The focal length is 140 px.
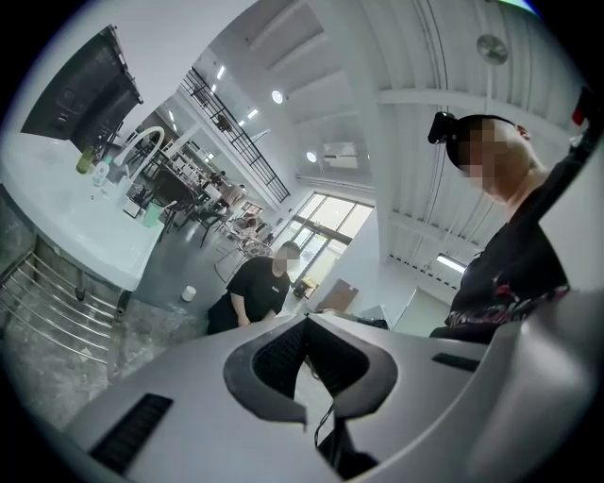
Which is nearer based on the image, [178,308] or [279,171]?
[178,308]

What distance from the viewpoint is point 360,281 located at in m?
3.724

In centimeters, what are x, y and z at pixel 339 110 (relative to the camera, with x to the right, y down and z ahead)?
(106.2, -393.8, 330.9)

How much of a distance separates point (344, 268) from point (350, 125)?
4.346 meters

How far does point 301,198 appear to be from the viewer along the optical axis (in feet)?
21.508

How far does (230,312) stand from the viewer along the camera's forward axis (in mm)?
937

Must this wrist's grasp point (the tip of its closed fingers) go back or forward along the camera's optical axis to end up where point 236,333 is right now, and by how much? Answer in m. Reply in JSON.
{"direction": "back", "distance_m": 0.040}

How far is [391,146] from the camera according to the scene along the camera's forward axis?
136.1 centimetres

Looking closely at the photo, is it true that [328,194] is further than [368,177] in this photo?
Yes

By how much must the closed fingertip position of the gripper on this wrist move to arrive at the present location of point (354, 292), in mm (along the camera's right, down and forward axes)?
(1368, 1333, 3533)

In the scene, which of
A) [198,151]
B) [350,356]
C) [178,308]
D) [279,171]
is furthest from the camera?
[279,171]

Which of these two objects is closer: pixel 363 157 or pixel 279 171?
pixel 363 157

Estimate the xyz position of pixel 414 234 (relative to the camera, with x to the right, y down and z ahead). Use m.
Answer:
(2.126, -0.147, 2.334)

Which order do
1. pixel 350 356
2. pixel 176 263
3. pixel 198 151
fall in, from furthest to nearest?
pixel 198 151, pixel 176 263, pixel 350 356

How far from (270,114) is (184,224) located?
17.042 feet

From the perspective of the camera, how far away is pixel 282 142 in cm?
528.9

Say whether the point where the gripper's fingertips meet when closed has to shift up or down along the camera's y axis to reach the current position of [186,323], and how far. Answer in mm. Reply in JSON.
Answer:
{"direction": "down", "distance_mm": 531}

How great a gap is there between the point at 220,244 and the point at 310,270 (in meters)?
2.973

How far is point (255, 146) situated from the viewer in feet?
16.283

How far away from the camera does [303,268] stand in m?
4.933

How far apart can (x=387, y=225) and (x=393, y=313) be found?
2239mm

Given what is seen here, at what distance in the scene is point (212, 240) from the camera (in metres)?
2.837

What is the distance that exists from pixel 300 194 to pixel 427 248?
567.4cm

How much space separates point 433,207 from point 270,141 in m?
6.007

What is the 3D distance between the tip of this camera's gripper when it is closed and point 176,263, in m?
1.776

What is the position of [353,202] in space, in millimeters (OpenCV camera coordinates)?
(1959, -1572, 5354)

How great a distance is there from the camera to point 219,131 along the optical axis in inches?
154.20
